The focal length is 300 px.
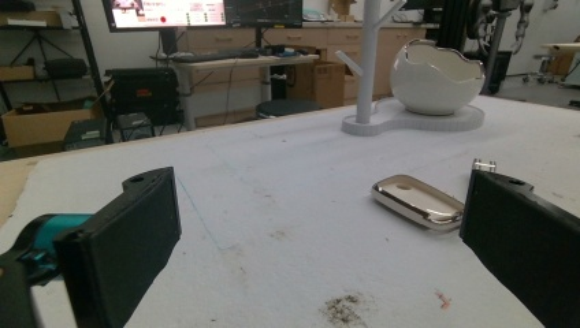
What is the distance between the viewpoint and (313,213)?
238 millimetres

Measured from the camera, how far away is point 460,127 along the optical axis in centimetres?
42.5

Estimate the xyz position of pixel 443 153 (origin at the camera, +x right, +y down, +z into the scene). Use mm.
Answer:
(183, -12, 351)

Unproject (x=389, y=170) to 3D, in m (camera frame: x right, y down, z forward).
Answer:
(0.104, 0.006, 0.311)

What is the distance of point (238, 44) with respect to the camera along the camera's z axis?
77.76 inches

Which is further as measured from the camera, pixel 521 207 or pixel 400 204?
pixel 400 204

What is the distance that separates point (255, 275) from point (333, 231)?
6.8 cm

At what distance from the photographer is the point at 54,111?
5.515ft

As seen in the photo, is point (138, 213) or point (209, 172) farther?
point (209, 172)

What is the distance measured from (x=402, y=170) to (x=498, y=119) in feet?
0.96

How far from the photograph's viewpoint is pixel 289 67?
231.1 cm

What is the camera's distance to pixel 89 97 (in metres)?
2.12

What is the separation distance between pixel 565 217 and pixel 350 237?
0.501 feet

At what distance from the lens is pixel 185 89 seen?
1649 millimetres

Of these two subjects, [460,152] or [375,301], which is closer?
[375,301]

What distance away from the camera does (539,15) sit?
11.076ft

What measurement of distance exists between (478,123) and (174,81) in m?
1.75

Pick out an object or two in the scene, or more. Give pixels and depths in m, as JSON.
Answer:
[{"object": "key fob", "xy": [417, 201], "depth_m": 0.226}]
